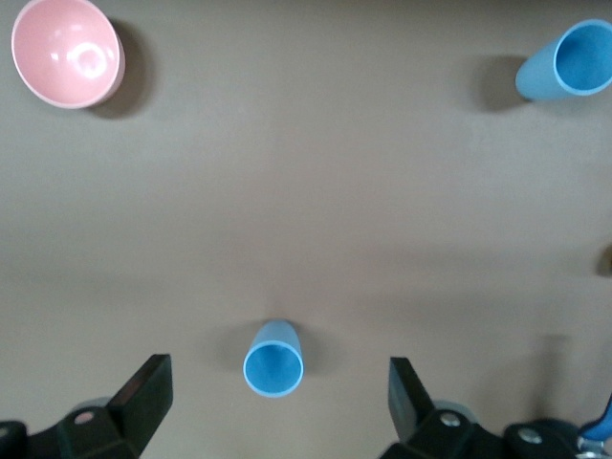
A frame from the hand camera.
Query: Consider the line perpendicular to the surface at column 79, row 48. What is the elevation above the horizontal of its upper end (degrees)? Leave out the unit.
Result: 78
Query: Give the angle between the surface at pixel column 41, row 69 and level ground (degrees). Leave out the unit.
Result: 54
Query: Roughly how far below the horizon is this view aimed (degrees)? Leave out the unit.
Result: 80
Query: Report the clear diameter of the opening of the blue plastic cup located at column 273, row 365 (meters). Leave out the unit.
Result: 0.071
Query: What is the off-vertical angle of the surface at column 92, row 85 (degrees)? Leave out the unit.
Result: 67
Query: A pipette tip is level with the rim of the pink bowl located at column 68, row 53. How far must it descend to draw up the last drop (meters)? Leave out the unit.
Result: 0.046
